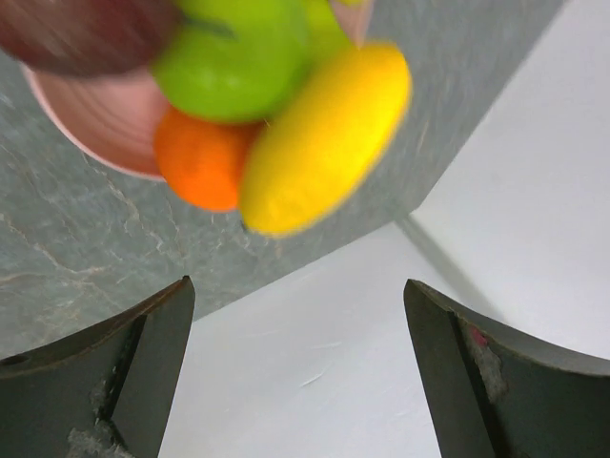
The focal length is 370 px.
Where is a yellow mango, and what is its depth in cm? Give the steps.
Pixel: (324, 138)
Opposite edges: (247, 225), (404, 59)
Span in the image = √((404 - 247)² + (225 - 59)²) = 228 px
Real span ≈ 11.7 cm
Distance from the camera = focal length × real span / span in the image = 370 × 11.7 / 228 = 19.0 cm
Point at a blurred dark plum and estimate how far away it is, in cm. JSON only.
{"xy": [81, 33], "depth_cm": 11.3}
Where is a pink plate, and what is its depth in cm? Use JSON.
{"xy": [105, 118], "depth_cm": 21.5}
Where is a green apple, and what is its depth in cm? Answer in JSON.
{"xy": [233, 52], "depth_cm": 15.2}
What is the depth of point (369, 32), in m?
0.302
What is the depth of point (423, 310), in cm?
12.5
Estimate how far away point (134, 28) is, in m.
0.120
